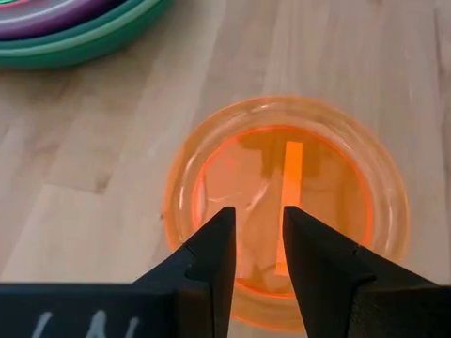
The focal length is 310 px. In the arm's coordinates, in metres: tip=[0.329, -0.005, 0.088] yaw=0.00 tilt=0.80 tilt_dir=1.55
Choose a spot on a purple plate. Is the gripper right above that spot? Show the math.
Purple plate: pixel (23, 19)
Where the gripper would land: (243, 264)
Offset right in the image ≈ -0.147 m
Offset up in the image ≈ 0.148 m
Image right, in the arm's axes = (cos(yaw), sin(yaw)) = (cos(0.00), sin(0.00)) = (1.000, 0.000)
Image up, in the arm's axes = (-sin(yaw), cos(yaw)) = (0.000, 1.000)
Move = offset right × image right + offset up × image up = -0.147 × (1.000, 0.000) + 0.148 × (0.000, 1.000) = (-0.147, 0.148) m
New position = tip + move = (0.329, -0.005) + (-0.147, 0.148) = (0.182, 0.143) m
Length of the move = √((-0.147)² + 0.148²) = 0.209 m
Lined up (within 0.02 m)? 0.209 ≥ 0.02, so no
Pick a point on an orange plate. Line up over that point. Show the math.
Orange plate: pixel (278, 153)
Where the gripper would land: (243, 264)
Offset right in the image ≈ 0.027 m
Offset up in the image ≈ 0.078 m
Image right, in the arm's axes = (cos(yaw), sin(yaw)) = (cos(0.00), sin(0.00)) = (1.000, 0.000)
Image up, in the arm's axes = (-sin(yaw), cos(yaw)) = (0.000, 1.000)
Move = offset right × image right + offset up × image up = 0.027 × (1.000, 0.000) + 0.078 × (0.000, 1.000) = (0.027, 0.078) m
New position = tip + move = (0.329, -0.005) + (0.027, 0.078) = (0.356, 0.073) m
Length of the move = √(0.027² + 0.078²) = 0.083 m
Already lined up (within 0.02 m)? 0.083 ≥ 0.02, so no
